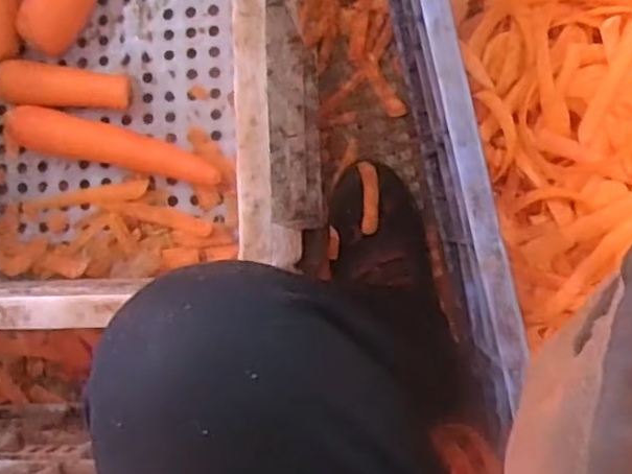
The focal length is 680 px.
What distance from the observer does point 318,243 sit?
2.069 ft

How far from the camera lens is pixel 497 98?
0.572m

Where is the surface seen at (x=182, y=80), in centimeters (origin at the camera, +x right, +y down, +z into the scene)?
(-12.6, -14.8, 64.1)

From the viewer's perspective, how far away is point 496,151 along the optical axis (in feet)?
1.889

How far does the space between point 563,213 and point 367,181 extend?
0.536 ft

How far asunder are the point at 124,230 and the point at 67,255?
2.39 inches

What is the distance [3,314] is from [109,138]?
292 millimetres

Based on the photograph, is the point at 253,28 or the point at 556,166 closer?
the point at 253,28

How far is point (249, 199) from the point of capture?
1.207 feet

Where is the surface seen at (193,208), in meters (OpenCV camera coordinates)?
(-0.115, -0.027, 0.638)

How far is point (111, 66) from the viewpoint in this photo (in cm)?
64.3

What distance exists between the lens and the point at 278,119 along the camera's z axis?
469 millimetres

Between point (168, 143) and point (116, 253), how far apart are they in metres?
0.114

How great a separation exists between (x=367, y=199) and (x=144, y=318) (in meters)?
0.380

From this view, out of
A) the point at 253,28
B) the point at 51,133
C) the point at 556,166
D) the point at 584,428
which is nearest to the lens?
the point at 584,428

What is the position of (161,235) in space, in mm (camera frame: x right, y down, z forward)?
(-144, -1, 632)

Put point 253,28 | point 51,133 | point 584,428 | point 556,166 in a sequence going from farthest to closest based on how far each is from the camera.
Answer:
point 51,133, point 556,166, point 253,28, point 584,428

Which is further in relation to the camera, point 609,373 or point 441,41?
point 441,41

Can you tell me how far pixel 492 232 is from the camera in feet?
1.238

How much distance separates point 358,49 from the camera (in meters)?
0.646

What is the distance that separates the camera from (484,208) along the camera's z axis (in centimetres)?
37.8

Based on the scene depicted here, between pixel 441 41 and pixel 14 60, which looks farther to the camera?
pixel 14 60

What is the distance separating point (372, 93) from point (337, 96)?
3.3cm
